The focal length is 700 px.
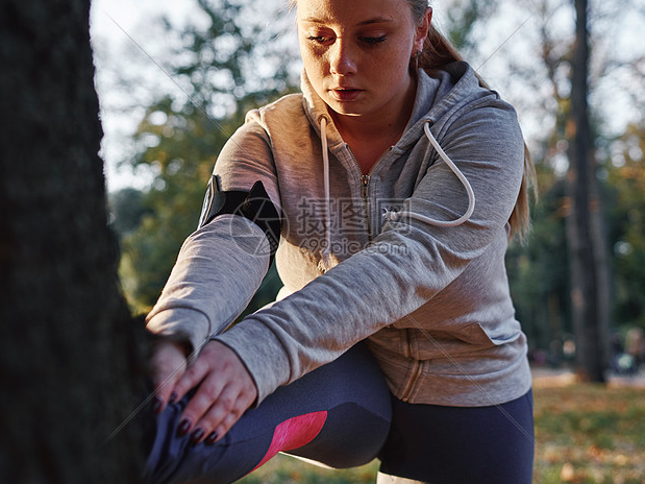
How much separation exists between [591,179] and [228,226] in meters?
13.9

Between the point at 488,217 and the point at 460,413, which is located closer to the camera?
the point at 488,217

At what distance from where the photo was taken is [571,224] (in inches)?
498

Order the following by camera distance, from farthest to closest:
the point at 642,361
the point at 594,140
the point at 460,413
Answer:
1. the point at 642,361
2. the point at 594,140
3. the point at 460,413

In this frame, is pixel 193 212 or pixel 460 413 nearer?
pixel 460 413

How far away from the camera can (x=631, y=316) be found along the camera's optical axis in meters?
32.2

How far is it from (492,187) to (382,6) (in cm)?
52

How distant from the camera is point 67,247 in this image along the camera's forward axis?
3.01 feet

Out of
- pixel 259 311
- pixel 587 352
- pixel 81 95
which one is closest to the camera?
pixel 81 95

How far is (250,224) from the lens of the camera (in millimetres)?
1727

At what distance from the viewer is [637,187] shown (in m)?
23.8

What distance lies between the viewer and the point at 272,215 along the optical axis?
1831mm

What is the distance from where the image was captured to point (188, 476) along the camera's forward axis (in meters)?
1.24

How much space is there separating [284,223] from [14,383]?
3.84 feet

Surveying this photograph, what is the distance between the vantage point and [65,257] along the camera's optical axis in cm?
91

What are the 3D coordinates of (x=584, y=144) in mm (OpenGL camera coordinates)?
(4501, 1678, -12039)

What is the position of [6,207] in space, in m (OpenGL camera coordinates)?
(-0.37, 0.04, -0.82)

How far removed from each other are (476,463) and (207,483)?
35.6 inches

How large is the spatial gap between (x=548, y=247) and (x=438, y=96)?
28905 millimetres

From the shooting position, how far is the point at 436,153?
187 cm

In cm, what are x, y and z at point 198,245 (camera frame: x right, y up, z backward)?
(-28, -1, -159)

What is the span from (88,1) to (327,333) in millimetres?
714
